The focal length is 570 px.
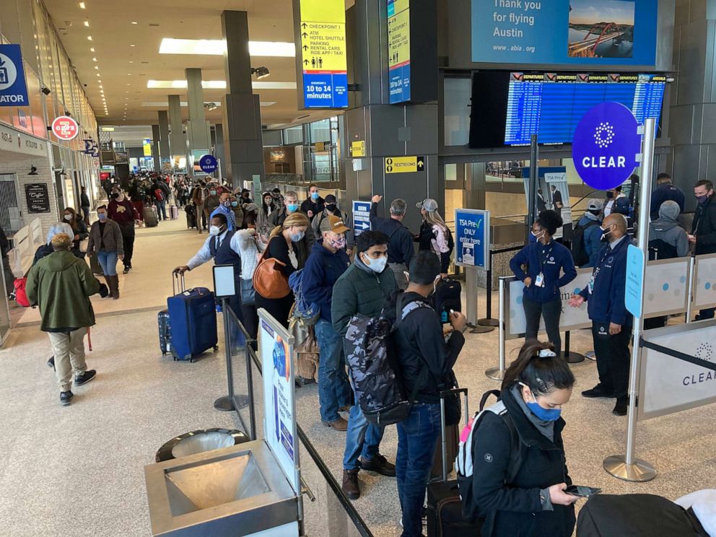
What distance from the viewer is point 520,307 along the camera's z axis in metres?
6.18

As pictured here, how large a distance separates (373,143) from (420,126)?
778 mm

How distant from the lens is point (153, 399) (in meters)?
5.86

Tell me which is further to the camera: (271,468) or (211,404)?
(211,404)

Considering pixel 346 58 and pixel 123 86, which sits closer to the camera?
pixel 346 58

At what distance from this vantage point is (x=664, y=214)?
711cm

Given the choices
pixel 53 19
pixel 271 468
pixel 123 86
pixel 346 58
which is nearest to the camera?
pixel 271 468

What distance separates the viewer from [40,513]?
3977 mm

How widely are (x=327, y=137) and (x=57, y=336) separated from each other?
3510 centimetres

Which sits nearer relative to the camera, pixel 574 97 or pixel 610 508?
pixel 610 508

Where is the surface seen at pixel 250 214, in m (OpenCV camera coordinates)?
(-1.59, -0.80, 8.52)

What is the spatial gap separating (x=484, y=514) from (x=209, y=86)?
102ft

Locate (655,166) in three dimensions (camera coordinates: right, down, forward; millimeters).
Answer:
(5936, -2036, 11461)

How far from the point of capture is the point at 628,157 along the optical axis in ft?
12.3

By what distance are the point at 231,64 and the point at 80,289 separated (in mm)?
12425

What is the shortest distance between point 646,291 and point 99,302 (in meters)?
8.64

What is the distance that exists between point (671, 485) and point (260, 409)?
2945 mm

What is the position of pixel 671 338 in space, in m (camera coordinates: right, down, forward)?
(2.29, 0.51, 4.19)

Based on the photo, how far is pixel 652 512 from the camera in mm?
1393

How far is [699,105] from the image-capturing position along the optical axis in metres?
10.9

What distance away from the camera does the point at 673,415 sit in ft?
16.9

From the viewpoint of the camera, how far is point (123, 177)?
43.2 meters

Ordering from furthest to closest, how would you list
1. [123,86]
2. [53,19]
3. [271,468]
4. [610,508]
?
[123,86] → [53,19] → [271,468] → [610,508]
